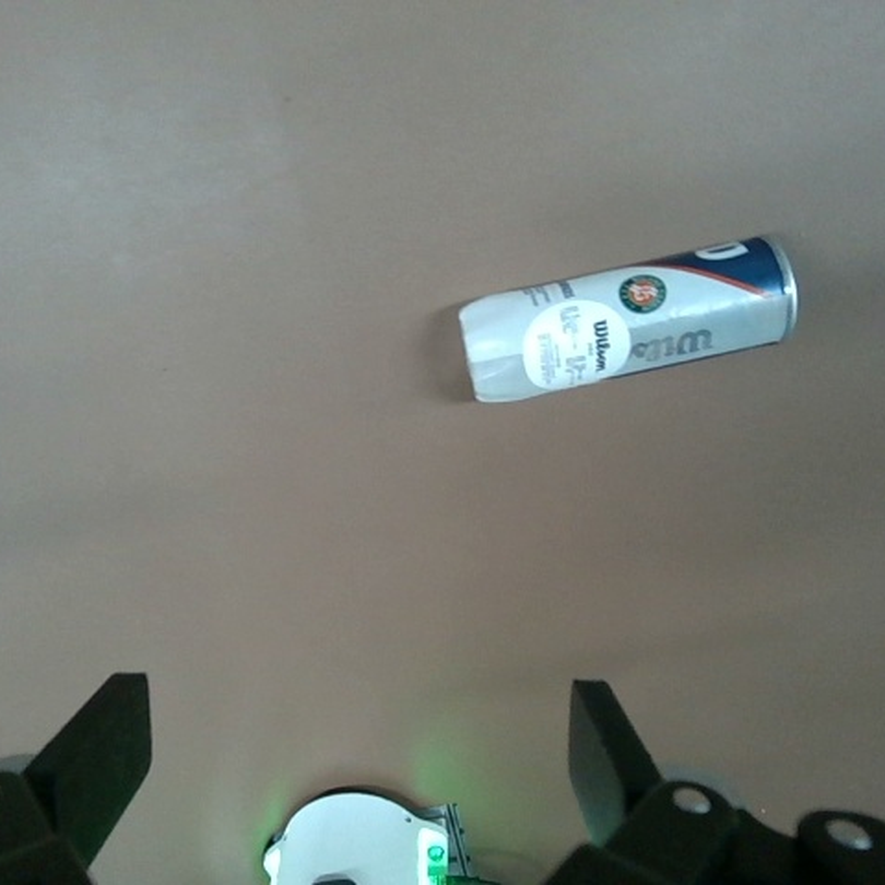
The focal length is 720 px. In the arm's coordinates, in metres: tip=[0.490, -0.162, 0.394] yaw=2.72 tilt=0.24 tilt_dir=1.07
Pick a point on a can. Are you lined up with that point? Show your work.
Can: pixel (721, 299)
Spot straight below the gripper: (401, 362)
Offset right in the image ≈ 0.207 m
Offset up in the image ≈ 0.053 m
Image right, in the arm's axes = (cos(yaw), sin(yaw)) = (cos(2.72), sin(2.72)) = (-0.912, 0.409)
Image up, in the arm's axes = (-sin(yaw), cos(yaw)) = (-0.409, -0.912)
Move = offset right × image right + offset up × image up = 0.207 × (-0.912, 0.409) + 0.053 × (-0.409, -0.912) = (-0.210, 0.036) m
Goal = tip + move = (0.490, -0.162) + (-0.210, 0.036) = (0.280, -0.126) m
Distance to move = √((-0.210)² + 0.036²) = 0.213 m
Lined up (within 0.02 m)? 0.213 ≥ 0.02, so no
